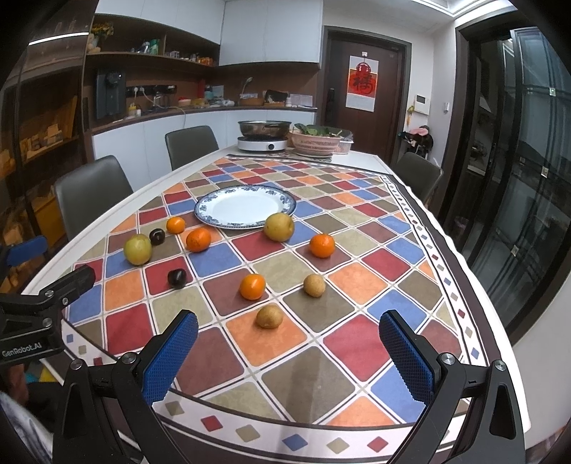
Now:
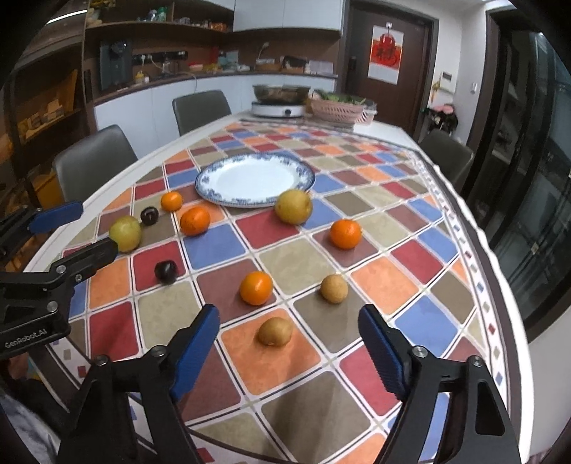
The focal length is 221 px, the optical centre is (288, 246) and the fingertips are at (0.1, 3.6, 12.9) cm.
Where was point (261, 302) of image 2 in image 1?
[256, 297]
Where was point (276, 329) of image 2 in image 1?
[269, 313]
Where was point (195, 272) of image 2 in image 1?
[201, 279]
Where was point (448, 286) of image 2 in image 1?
[415, 282]
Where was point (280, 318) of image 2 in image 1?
[272, 306]
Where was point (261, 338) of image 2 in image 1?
[258, 322]
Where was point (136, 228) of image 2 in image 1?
[148, 245]
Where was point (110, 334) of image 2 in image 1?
[127, 330]
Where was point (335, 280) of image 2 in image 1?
[314, 277]
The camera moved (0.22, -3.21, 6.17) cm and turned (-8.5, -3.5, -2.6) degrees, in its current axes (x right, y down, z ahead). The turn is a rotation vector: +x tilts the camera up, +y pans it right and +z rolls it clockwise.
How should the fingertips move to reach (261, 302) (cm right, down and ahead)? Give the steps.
Same point in image 1: (256, 297)
Lens distortion: small
Corrected for the turn = (256, 297) rotated by (8.5, 3.5, 2.6) degrees = (269, 262)
Parallax in y = 262 - 302 = -40 px
Pixels from centre = 262 - 246 = 16 px
Depth = (focal length * move down - pixels from centre * move ahead) / parallax = (221 * (-3.21) - 16 * 6.17) / (-40) = (-709.41 - 98.72) / (-40) = -808.13 / (-40) = 20.2 cm
Right of the camera: about -2.6 cm
Down from the camera: about 5.4 cm
Offset = (right, down, depth) - fingertips = (-2.6, 5.4, 20.2) - (0.1, 3.6, 12.9) = (-2.7, 1.8, 7.3) cm
Is that point where the fingertips would close? no
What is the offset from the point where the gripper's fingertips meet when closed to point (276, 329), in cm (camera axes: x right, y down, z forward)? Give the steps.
Same point in image 1: (269, 313)
Lens distortion: small
Corrected for the turn = (269, 313) rotated by (8.5, 3.5, 2.6) degrees = (281, 278)
Parallax in y = 278 - 329 = -51 px
Pixels from centre = 278 - 246 = 32 px
Depth = (focal length * move down - pixels from centre * move ahead) / parallax = (221 * (-3.21) - 32 * 6.17) / (-51) = (-709.41 - 197.44) / (-51) = -906.85 / (-51) = 17.8 cm
Right of the camera: about -1.0 cm
Down from the camera: about 7.1 cm
Offset = (right, down, depth) - fingertips = (-1.0, 7.1, 17.8) - (0.1, 3.6, 12.9) = (-1.1, 3.5, 4.9) cm
Is that point where the fingertips would close? no
